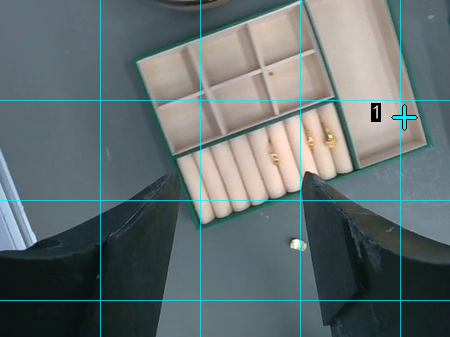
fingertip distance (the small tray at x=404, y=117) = 8.5 inches
